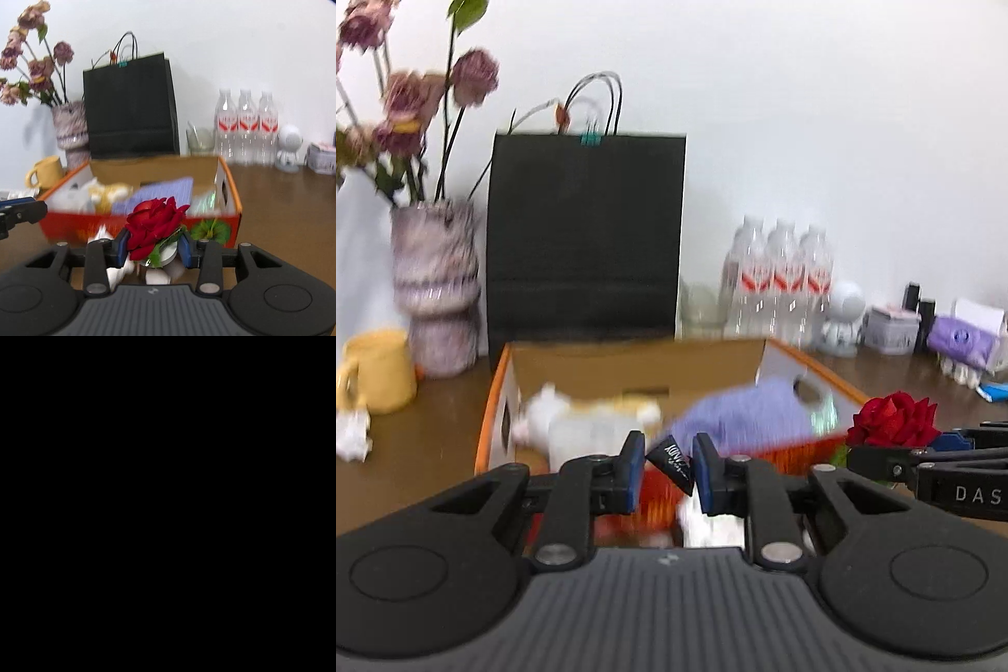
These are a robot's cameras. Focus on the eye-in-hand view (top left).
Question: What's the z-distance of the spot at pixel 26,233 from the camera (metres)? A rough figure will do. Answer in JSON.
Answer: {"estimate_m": 0.31}

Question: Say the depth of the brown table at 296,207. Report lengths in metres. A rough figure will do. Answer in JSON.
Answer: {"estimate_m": 0.34}

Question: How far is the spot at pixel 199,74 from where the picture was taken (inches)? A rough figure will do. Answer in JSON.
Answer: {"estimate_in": 21}

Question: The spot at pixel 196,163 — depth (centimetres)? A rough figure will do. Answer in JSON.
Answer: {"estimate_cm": 44}

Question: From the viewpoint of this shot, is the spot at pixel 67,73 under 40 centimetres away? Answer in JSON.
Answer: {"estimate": false}

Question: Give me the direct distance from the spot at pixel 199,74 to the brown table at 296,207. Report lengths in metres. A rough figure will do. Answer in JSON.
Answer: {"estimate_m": 0.45}

